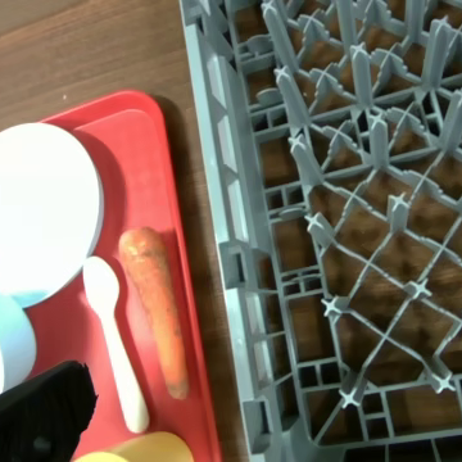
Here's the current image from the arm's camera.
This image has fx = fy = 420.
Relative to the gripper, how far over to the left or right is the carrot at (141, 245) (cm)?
11.9 cm to the left to line up with the carrot at (141, 245).
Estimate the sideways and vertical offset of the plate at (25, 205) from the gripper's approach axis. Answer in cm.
To center the plate at (25, 205) on the tool axis, the gripper moves 26.7 cm to the left and 8.1 cm down.
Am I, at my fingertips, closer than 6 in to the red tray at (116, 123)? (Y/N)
N
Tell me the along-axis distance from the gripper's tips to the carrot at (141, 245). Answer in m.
Roughly 0.235 m.
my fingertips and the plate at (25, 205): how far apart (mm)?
424 mm from the fingertips.
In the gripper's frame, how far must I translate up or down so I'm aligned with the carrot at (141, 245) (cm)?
The up/down offset of the carrot at (141, 245) from the tool axis, in the gripper's own frame, is 8.3 cm down.
